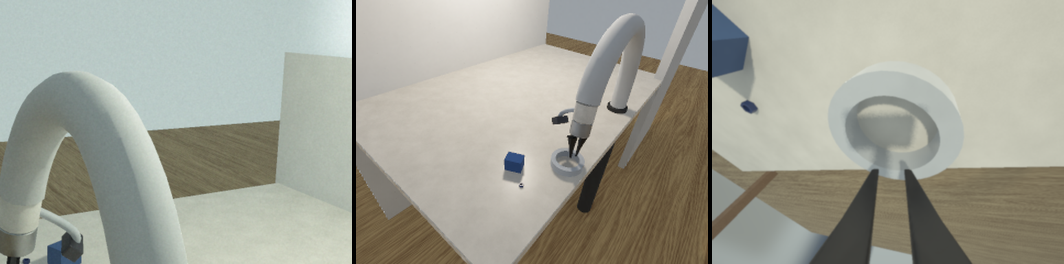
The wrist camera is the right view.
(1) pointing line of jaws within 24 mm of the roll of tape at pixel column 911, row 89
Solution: No
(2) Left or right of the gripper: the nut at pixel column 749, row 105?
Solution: Left
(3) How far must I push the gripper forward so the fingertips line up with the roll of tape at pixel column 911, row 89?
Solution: 0.7 cm
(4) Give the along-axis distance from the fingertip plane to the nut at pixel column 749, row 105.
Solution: 6.8 cm
